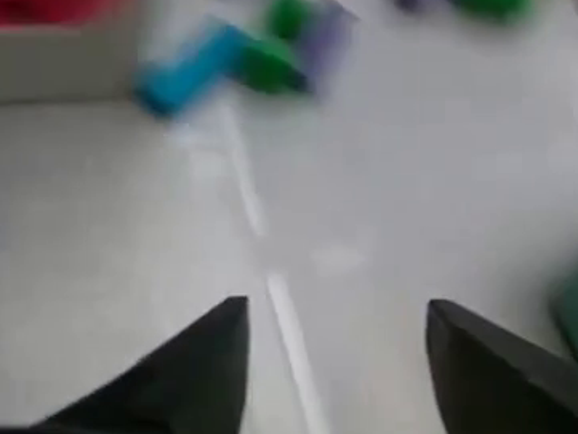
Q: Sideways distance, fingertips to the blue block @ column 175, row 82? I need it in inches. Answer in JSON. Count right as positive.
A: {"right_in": -3.1}
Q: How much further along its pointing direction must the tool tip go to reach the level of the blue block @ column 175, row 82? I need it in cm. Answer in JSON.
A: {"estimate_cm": 21.3}
